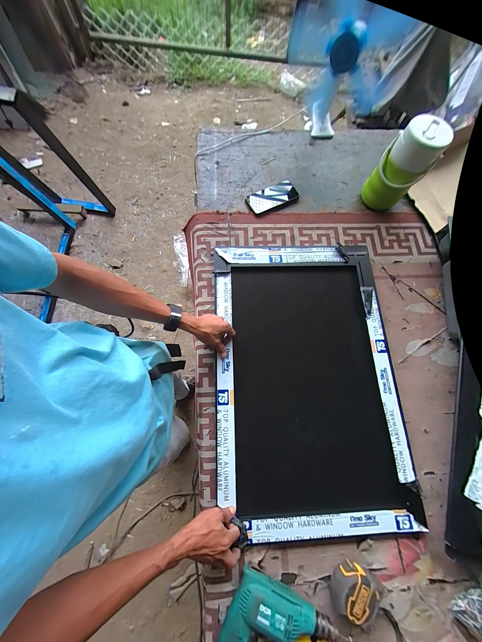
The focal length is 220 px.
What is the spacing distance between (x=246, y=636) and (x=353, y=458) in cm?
37.0

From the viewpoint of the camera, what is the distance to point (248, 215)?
0.690 m

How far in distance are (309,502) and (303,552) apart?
9.7 centimetres

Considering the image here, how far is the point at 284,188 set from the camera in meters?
0.716

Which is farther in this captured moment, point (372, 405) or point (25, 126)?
point (25, 126)

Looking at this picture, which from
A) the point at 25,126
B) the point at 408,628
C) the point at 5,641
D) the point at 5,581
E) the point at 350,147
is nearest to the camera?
the point at 5,581

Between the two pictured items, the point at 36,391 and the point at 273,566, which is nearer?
the point at 36,391

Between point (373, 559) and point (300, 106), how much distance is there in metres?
2.705

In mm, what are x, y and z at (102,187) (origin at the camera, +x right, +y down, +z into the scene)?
(-987, -953, 1566)

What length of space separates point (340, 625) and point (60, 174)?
8.239ft

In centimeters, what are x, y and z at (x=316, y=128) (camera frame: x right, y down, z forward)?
(26.8, -68.6, 77.9)

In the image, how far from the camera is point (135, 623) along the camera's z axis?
96.3cm

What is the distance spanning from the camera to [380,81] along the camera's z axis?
0.951m

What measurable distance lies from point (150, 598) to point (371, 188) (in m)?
1.870

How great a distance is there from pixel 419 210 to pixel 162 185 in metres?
1.580

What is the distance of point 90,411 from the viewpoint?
0.251 metres

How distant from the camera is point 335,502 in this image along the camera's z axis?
0.483 meters

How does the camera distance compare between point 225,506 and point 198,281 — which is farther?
point 198,281

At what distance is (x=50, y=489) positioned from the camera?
0.172 m

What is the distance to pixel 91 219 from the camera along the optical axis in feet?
4.870

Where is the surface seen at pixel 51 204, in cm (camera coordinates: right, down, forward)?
(-113.6, -70.1, 131.6)

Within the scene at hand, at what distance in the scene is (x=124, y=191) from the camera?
1.590m

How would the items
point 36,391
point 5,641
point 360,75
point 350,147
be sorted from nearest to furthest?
point 36,391 → point 5,641 → point 350,147 → point 360,75
